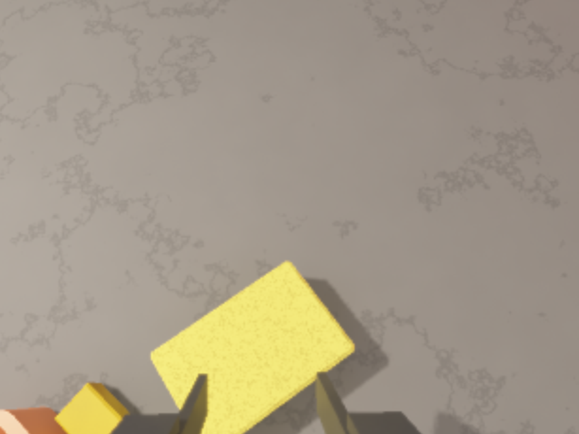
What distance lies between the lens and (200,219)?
9.94 inches

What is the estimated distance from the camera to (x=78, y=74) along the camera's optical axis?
30.2 cm

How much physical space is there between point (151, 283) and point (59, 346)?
67 millimetres

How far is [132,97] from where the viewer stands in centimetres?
29.4

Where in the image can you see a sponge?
(253,353)

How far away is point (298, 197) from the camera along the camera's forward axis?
262 mm

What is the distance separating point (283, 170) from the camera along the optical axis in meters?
0.27

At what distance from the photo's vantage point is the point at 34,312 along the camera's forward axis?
222 mm

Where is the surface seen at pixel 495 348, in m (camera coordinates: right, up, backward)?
(0.115, -0.076, -0.225)

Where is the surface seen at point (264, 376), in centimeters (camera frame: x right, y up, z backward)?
(-1.3, -8.0, -18.4)

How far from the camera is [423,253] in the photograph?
248 millimetres

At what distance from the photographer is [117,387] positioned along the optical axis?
20.5 cm

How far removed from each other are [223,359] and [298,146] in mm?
158
